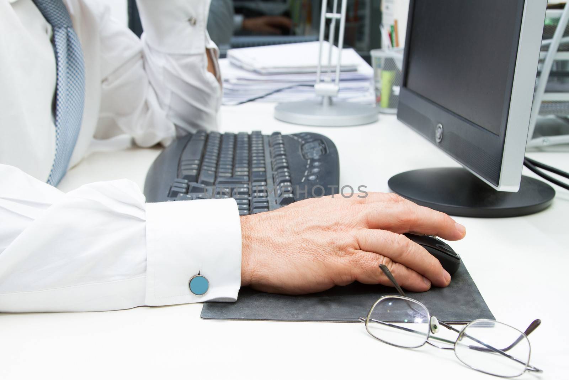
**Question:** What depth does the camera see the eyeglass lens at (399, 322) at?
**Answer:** 604 mm

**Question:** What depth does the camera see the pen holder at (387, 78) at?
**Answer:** 1219 mm

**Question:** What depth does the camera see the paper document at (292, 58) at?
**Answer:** 1387 mm

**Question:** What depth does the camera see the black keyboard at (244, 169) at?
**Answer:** 847 mm

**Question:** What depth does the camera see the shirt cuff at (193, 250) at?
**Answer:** 639 mm

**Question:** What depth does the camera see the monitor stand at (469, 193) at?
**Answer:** 802 mm

